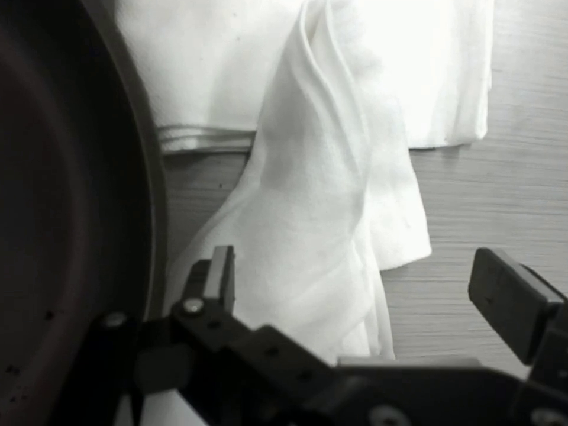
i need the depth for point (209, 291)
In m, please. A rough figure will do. Approximately 0.12 meters
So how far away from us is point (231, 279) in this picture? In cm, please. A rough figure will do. Approximately 14 centimeters
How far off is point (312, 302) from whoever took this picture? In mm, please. Approximately 191 millimeters
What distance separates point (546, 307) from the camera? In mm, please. Approximately 128 millimeters
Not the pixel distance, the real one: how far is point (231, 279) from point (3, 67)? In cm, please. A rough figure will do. Approximately 15 centimeters
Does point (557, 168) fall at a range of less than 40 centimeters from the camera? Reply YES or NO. YES
